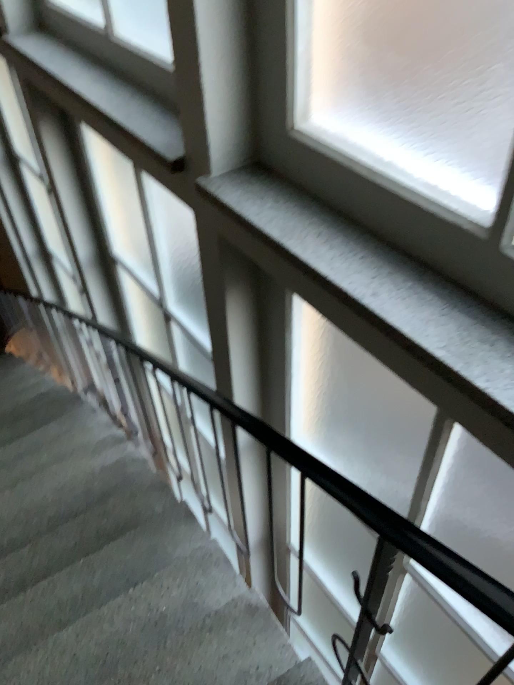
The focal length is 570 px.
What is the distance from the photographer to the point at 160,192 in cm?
248

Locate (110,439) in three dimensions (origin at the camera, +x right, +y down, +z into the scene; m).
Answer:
(-0.90, 0.64, 3.52)

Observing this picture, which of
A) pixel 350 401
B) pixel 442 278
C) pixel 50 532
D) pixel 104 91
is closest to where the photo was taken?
pixel 442 278

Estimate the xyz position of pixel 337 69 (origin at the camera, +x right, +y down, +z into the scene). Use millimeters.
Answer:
(180, -587, 1263)

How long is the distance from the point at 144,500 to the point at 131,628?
0.75 m

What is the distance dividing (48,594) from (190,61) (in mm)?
2020

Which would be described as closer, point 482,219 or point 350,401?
point 482,219

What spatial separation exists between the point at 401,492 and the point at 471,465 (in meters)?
0.25

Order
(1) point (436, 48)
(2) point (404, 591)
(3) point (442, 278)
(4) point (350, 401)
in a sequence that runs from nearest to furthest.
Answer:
(1) point (436, 48) → (3) point (442, 278) → (4) point (350, 401) → (2) point (404, 591)

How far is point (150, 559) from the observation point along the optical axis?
226cm

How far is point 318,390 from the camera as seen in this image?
2.08 m

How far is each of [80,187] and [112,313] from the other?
2.86 ft

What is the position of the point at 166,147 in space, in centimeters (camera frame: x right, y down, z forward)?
(-27, -56, 171)

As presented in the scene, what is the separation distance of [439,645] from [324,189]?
1.79m

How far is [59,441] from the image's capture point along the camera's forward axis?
3652 millimetres

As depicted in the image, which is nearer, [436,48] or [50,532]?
[436,48]

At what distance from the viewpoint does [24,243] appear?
4.73 meters

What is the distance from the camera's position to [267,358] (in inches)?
85.2

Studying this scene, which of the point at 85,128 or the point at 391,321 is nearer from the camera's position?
the point at 391,321

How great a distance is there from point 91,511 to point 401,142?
227 centimetres

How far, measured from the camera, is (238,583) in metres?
2.06

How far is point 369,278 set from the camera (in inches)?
46.5

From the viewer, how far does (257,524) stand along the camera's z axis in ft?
9.22
